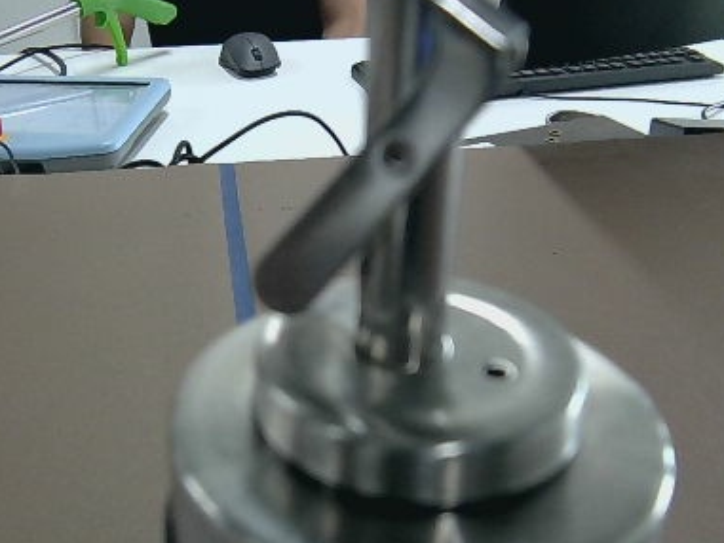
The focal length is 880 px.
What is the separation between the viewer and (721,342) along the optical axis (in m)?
0.420

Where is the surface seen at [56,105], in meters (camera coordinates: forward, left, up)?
(0.914, 0.324, 0.177)

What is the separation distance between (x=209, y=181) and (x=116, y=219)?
7.6 cm

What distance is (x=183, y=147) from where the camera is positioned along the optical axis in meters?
0.647

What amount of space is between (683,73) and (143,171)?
76.3 cm

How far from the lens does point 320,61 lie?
1.155 metres

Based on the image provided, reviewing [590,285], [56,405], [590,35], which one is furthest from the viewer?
[590,35]

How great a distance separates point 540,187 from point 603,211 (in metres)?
0.046

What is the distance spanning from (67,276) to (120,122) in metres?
0.436

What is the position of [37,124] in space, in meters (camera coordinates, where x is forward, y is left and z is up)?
(0.867, 0.327, 0.149)

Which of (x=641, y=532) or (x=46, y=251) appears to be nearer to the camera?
(x=641, y=532)

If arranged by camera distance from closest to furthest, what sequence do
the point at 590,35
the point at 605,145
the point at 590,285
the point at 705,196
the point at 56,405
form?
the point at 56,405, the point at 590,285, the point at 705,196, the point at 605,145, the point at 590,35

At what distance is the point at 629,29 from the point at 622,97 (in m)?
0.338

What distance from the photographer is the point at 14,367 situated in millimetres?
384

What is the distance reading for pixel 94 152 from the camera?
805 millimetres

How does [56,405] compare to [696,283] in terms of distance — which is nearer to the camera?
[56,405]

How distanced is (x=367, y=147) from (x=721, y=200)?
465mm

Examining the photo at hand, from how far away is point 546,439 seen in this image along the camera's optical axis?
0.156 metres

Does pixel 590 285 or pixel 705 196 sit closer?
pixel 590 285

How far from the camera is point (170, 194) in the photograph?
54.7cm

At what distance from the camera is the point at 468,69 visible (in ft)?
0.483

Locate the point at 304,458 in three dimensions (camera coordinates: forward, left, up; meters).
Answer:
(0.155, 0.010, -0.033)

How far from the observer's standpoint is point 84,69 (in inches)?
43.68
